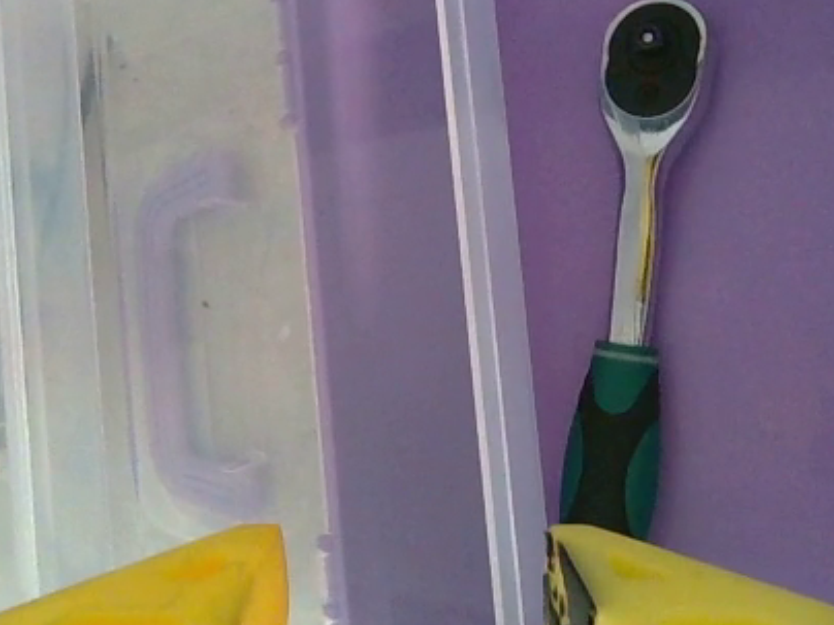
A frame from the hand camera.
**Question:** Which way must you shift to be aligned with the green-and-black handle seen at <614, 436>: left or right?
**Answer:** Right.

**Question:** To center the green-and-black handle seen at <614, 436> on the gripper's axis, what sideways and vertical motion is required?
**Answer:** 2 inches right, 2 inches down.

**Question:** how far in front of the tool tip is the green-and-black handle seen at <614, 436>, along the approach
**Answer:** Approx. 4 inches.

